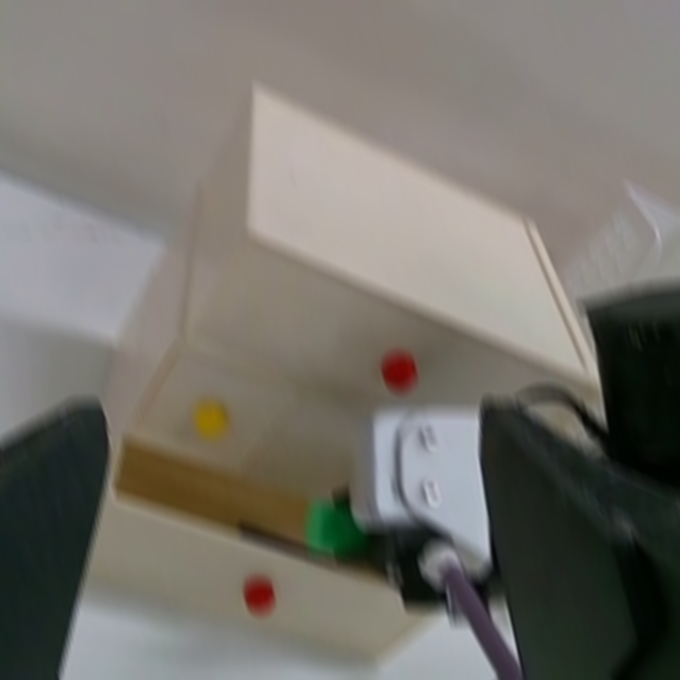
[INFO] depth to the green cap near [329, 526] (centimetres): 42.8
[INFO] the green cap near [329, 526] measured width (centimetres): 3.2
